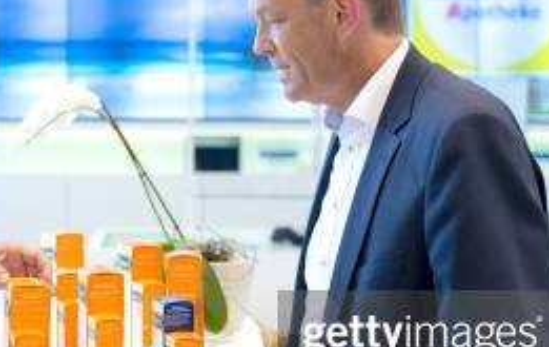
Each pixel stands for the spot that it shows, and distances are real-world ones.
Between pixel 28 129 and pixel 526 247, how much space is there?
119 cm

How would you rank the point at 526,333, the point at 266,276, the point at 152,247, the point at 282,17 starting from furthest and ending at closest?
the point at 266,276
the point at 152,247
the point at 282,17
the point at 526,333

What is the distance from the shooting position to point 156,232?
5.22 metres

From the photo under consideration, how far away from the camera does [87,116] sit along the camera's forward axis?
716cm

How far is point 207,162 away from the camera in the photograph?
231 inches

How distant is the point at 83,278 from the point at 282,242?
9.73ft

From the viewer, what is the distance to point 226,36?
7285mm

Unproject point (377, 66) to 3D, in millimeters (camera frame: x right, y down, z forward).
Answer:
(156, -163, 2010)

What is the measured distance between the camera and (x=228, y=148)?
5.86 metres

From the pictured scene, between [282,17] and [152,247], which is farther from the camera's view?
[152,247]

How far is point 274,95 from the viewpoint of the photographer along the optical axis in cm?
726

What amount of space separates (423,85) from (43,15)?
5.54 meters

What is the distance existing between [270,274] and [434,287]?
324 centimetres

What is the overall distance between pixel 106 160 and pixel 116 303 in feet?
16.6

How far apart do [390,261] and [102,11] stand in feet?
18.4

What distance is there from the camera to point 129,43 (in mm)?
7237

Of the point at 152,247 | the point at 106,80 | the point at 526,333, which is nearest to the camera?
the point at 526,333

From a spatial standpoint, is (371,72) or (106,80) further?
(106,80)

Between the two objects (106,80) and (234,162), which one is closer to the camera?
(234,162)

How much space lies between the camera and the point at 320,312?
200 centimetres

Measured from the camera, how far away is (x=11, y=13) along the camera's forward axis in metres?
7.16

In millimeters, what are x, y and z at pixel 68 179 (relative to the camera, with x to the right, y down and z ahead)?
(-1100, 33, 6883)

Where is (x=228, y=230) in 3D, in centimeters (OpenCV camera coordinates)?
(-20, 24, 554)
